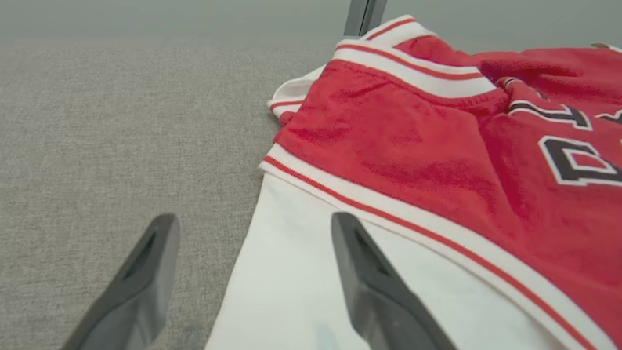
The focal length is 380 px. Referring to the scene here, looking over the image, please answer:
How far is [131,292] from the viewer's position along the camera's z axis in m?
0.072

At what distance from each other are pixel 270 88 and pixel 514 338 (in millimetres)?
200

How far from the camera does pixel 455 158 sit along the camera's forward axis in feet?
0.623

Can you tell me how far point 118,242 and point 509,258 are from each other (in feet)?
0.532

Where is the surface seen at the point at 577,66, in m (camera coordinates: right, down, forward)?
(0.198, -0.081, 0.310)

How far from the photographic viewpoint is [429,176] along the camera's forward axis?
0.618 feet

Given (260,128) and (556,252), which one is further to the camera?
(260,128)

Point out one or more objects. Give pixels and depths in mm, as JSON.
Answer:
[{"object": "sleeve", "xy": [295, 335], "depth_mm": 139}]

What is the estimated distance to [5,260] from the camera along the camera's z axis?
140mm

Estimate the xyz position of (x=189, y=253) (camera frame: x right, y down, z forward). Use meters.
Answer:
(-0.051, 0.033, 0.156)

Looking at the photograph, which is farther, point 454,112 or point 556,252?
point 454,112

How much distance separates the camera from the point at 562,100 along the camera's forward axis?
0.284m

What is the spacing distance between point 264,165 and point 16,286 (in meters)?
0.118

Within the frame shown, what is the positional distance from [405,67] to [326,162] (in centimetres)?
7.3

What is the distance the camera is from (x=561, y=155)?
19.8 centimetres

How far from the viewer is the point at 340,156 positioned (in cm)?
19.5

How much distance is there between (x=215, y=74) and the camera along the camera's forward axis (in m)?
0.277

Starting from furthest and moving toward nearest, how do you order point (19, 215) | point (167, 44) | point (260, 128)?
point (167, 44) > point (260, 128) > point (19, 215)
